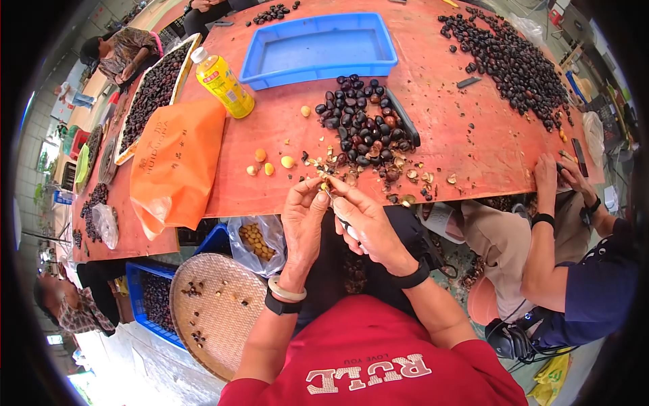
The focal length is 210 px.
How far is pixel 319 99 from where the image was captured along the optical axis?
0.424 m

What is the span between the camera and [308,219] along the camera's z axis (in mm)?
296

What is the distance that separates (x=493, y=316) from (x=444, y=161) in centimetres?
63.7

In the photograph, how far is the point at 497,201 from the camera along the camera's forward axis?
2.181 ft

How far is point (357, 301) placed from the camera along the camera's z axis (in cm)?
38.2

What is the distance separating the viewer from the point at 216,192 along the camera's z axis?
416 mm

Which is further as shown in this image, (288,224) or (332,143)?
(332,143)

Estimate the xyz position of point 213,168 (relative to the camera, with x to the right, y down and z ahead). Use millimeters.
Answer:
(-261, -69, 409)

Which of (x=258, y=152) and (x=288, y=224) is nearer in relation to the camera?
(x=288, y=224)

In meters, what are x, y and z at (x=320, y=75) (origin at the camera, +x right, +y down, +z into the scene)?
(-0.022, -0.282, 0.411)

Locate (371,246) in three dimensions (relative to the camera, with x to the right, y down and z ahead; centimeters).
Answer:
(5.4, 6.1, 26.6)

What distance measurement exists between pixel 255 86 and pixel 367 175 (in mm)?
344

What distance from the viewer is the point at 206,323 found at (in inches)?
24.09

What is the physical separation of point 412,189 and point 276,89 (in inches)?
15.28

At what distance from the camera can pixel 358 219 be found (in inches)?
10.44

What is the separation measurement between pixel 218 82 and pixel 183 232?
1.826 ft

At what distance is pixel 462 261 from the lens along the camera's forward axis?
0.696m

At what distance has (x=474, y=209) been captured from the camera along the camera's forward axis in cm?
40.3

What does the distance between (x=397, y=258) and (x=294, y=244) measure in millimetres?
146

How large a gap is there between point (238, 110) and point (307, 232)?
32.8 centimetres
